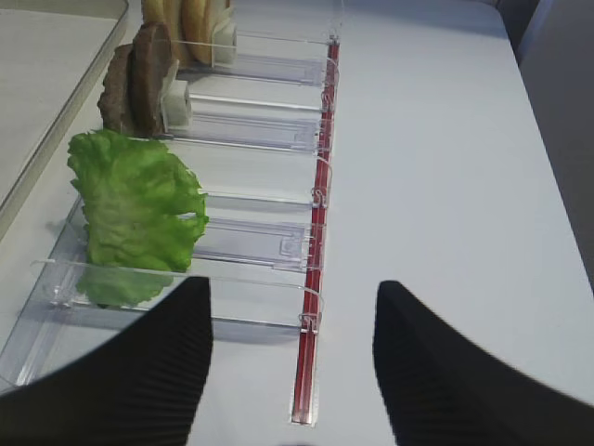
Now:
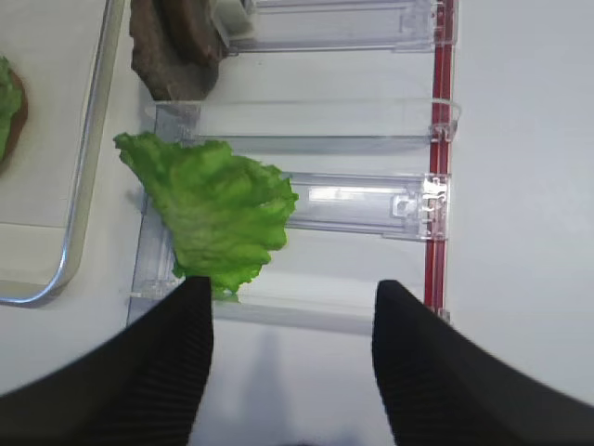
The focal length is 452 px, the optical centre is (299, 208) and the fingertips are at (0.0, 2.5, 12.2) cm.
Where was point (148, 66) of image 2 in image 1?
[111, 104]
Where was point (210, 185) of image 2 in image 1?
[143, 178]
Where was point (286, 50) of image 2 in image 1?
[210, 143]
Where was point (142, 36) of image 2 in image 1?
[112, 85]
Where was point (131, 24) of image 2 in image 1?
[105, 78]
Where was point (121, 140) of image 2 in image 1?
[78, 140]
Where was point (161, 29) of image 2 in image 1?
[126, 87]
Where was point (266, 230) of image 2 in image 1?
[177, 246]
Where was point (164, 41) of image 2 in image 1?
[126, 96]
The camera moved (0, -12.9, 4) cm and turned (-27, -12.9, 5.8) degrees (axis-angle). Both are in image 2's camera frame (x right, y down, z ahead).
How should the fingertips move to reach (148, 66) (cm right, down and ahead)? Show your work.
Match in image 1: (111, 104)
Lens distortion: small
Without the rotation = (111, 104) rotated by (27, 12.9, -5.8) degrees = (170, -129)
Disparity in y = -129 - 66 = -195 px
Pixels from centre = -129 - 208 = -337 px
Depth = (focal length × move down - pixels from centre × move ahead) / disparity = (452 × (-12.9) - (-337) × 4) / (-195) = (-5830.8 - (-1348)) / (-195) = -4482.8 / (-195) = 23.0 cm
Right of the camera = (x - centre x) × depth / focal length = (148 - 299) × 23.0 / 452 = -7.7 cm
Down from the camera = (y - centre y) × depth / focal length = (66 - 208) × 23.0 / 452 = -7.2 cm
From the fingertips = (right, down, depth) - fingertips = (-7.7, -7.2, 23.0) - (0.0, 2.5, 12.2) = (-7.7, -9.7, 10.8) cm
Is that point where the fingertips would close? no
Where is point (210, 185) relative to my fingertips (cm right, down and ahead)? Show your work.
Match in image 1: (143, 178)
Lens distortion: small
Without the rotation = (143, 178) rotated by (27, 12.9, -5.8) degrees = (224, -40)
Disparity in y = -40 - 185 = -225 px
Pixels from centre = -40 - 208 = -248 px
Depth = (focal length × move down - pixels from centre × move ahead) / disparity = (452 × (-12.9) - (-248) × 4) / (-225) = (-5830.8 - (-992)) / (-225) = -4838.8 / (-225) = 21.5 cm
Right of the camera = (x - centre x) × depth / focal length = (210 - 299) × 21.5 / 452 = -4.2 cm
Down from the camera = (y - centre y) × depth / focal length = (185 - 208) × 21.5 / 452 = -1.1 cm
From the fingertips = (right, down, depth) - fingertips = (-4.2, -1.1, 21.5) - (0.0, 2.5, 12.2) = (-4.2, -3.6, 9.3) cm
Is that point where the fingertips would close? no
